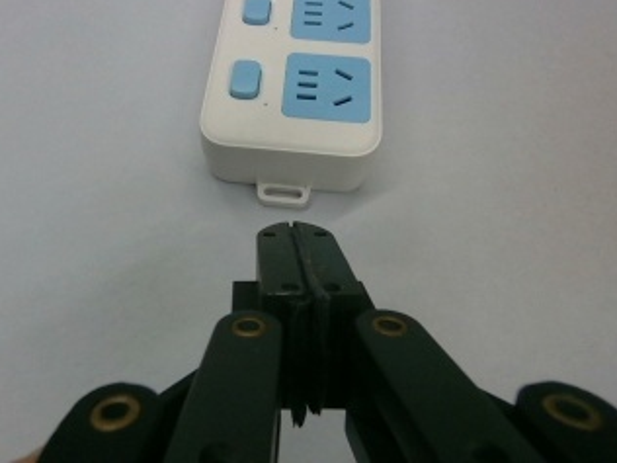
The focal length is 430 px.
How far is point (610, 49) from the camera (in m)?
0.22
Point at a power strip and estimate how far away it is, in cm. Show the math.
Position in the image: (289, 116)
Edge pixels: (204, 100), (379, 100)
Size in the image = 379 - 204 = 175 px
Actual size: about 7.0 cm
Depth = focal length * actual size / size in the image = 430 * 7.0 / 175 = 17.2 cm
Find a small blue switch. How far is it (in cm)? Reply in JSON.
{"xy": [245, 84], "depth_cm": 17.0}
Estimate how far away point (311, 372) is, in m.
0.08
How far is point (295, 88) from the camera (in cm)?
17.1
